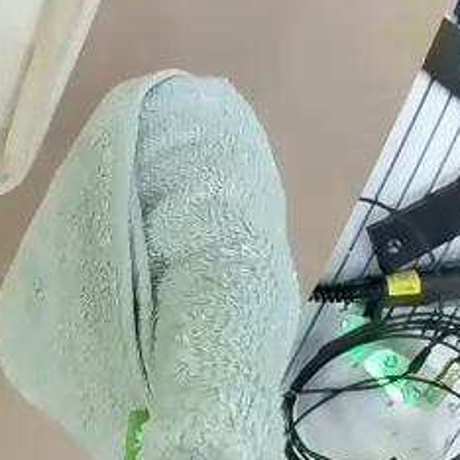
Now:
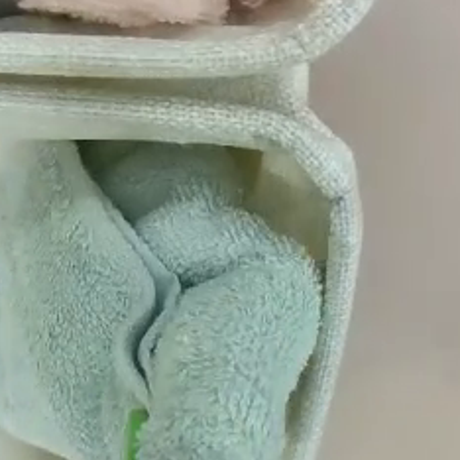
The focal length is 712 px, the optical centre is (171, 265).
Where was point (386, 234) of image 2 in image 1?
[160, 23]
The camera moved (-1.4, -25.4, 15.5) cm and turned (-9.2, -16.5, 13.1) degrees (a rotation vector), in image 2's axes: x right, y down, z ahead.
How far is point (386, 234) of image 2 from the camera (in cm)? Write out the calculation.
Same point in image 1: (160, 23)
Lens distortion: too large to triangulate
Depth by eye ≈ 30.6 cm
